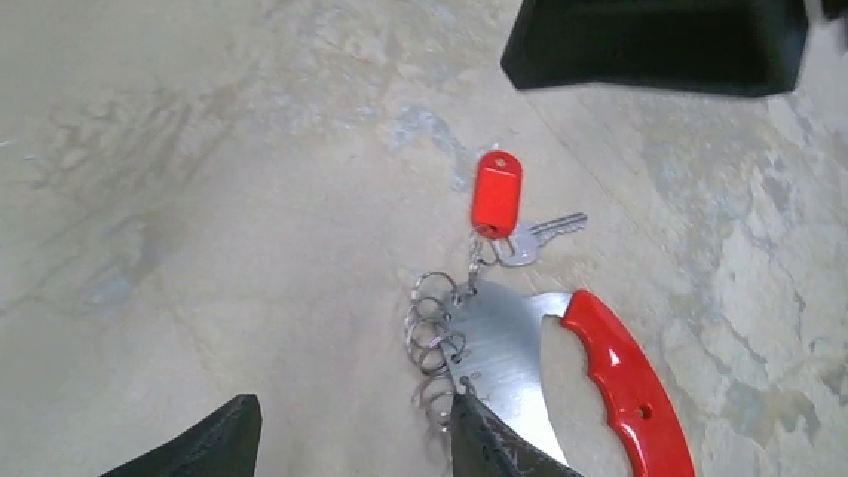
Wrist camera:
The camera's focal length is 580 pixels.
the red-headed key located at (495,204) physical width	2 cm.
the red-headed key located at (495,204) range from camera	27 cm.
